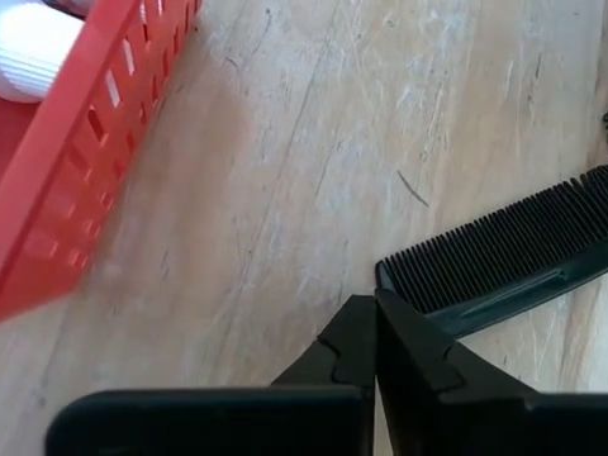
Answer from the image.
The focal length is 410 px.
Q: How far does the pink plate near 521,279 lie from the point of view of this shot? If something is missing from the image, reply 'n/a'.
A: n/a
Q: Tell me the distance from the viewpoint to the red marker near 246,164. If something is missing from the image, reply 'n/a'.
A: n/a
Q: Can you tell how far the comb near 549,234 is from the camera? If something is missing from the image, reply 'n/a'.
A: Along the camera's viewing axis, the comb near 549,234 is 107mm out.
